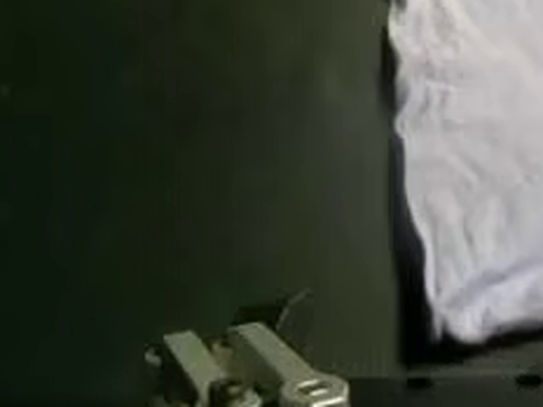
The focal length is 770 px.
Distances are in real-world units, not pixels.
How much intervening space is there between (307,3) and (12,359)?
0.210 metres

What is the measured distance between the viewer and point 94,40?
1.127 ft

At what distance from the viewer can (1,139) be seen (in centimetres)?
30.1

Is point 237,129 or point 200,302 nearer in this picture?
point 200,302

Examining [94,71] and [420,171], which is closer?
[420,171]

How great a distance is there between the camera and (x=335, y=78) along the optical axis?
0.332 m

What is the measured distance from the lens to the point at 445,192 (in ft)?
0.921

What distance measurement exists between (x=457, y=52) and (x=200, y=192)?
0.451ft

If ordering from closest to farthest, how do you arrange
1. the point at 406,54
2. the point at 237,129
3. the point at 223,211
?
the point at 223,211 < the point at 237,129 < the point at 406,54

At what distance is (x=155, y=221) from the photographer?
276 millimetres

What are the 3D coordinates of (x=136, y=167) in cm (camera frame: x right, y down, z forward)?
(-4.7, -1.4, 29.3)

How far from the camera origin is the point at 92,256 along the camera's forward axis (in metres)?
0.266

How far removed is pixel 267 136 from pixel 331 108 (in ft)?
0.102

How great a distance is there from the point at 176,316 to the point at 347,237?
0.063 m

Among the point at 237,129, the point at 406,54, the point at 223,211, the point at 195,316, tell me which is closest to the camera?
the point at 195,316

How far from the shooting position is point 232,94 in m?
0.322

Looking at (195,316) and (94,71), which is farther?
(94,71)

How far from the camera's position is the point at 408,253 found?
267 millimetres

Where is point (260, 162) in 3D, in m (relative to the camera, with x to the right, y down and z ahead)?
(-0.003, -0.016, 0.296)

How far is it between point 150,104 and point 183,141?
0.026 metres

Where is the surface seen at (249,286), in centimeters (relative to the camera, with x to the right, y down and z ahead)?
(-0.6, 2.6, 25.8)

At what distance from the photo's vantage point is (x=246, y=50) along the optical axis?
0.344m
